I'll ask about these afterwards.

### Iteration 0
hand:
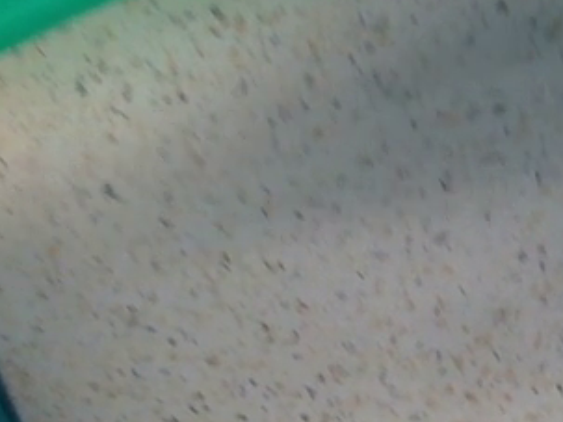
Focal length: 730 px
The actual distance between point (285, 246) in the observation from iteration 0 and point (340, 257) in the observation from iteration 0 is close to 0.016 m.

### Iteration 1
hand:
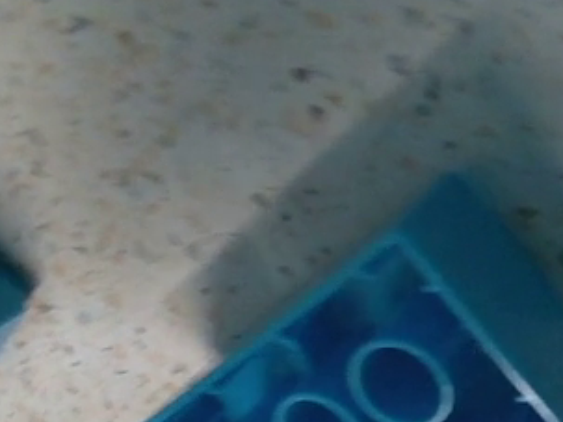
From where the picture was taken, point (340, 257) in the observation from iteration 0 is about 0.191 m away.
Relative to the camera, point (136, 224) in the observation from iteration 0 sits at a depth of 0.218 m.

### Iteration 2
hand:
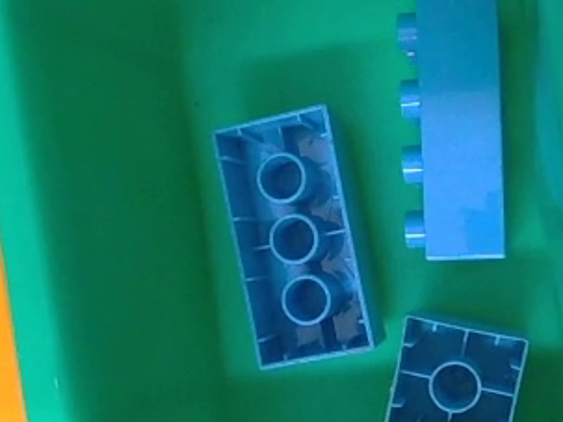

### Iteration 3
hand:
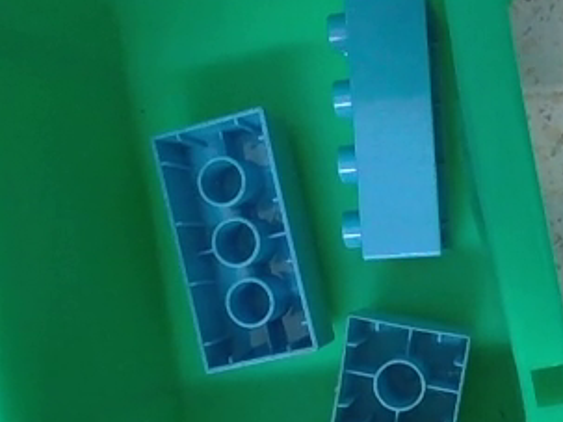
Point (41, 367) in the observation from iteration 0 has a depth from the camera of 0.231 m.
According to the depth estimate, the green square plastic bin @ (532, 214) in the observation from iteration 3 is 0.120 m from the camera.
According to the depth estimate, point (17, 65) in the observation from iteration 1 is 0.129 m from the camera.
